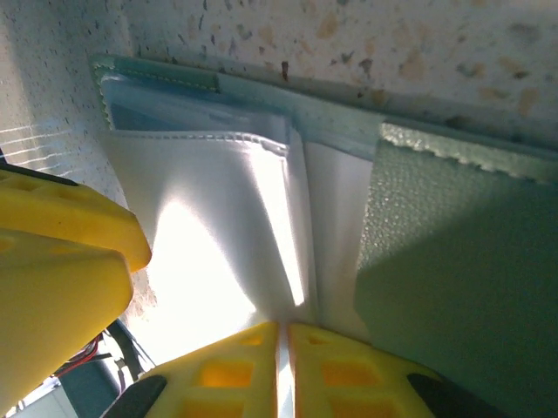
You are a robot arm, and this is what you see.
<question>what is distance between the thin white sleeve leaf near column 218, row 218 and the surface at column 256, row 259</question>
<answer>0.014 m</answer>
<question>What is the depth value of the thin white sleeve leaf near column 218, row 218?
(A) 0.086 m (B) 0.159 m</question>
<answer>A</answer>
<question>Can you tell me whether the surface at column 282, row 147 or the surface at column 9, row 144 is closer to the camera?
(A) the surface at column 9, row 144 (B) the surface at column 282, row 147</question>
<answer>B</answer>
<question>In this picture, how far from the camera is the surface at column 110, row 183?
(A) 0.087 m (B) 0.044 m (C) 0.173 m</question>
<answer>C</answer>
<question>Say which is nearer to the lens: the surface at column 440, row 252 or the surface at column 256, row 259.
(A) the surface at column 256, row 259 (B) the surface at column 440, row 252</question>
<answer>B</answer>
